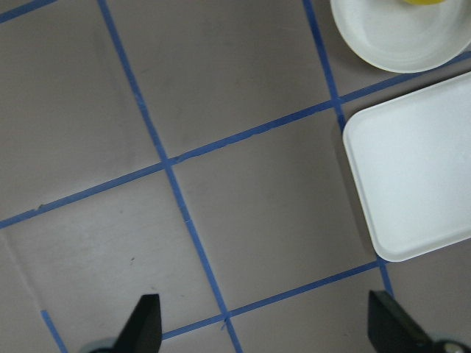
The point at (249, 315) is 0.0 centimetres above the table.
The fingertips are 31.3 centimetres off the table.
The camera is 45.9 centimetres above the table.
